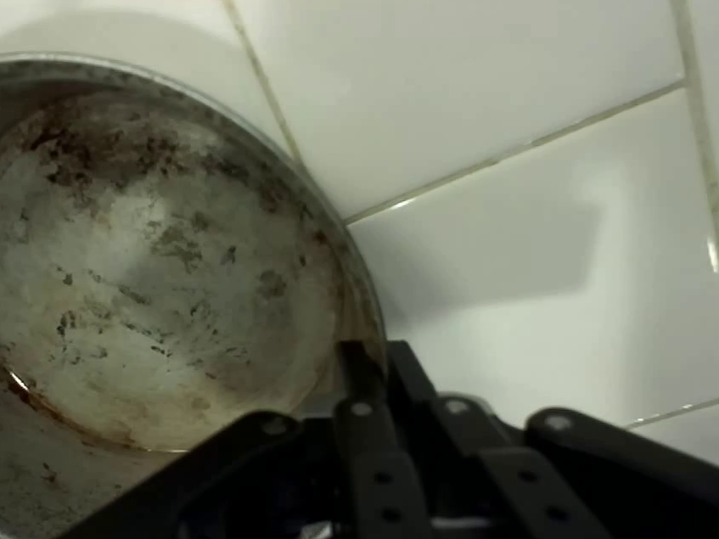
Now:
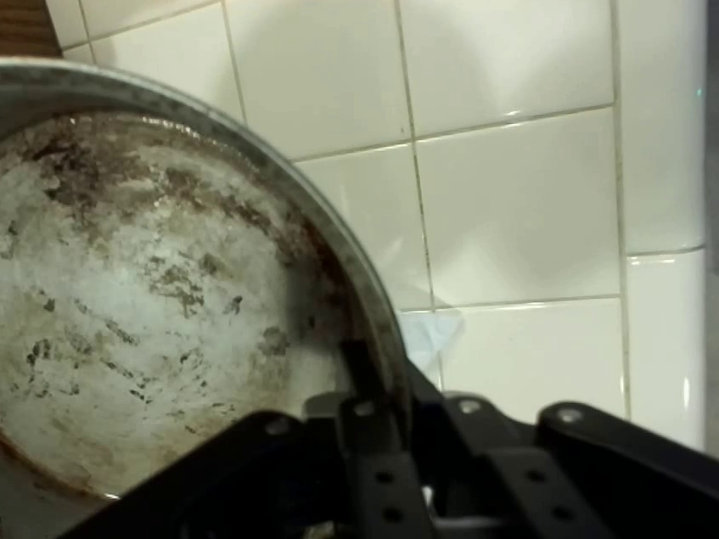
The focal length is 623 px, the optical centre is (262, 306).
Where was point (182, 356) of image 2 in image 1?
moved
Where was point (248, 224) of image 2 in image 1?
moved
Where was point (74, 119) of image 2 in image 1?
moved
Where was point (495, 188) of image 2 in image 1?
[499, 276]
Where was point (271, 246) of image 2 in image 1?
moved
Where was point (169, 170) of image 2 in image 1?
moved
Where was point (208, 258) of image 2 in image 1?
moved
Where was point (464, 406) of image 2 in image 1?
on the gripper
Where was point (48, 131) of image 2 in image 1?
moved
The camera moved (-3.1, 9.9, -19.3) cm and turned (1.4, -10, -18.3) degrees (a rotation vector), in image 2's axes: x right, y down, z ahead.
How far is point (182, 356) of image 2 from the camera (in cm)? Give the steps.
In image 1: it moved, so can't triangulate
Depth ≈ 19.9 cm
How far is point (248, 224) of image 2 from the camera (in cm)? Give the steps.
In image 1: it moved, so can't triangulate
Depth ≈ 18.0 cm
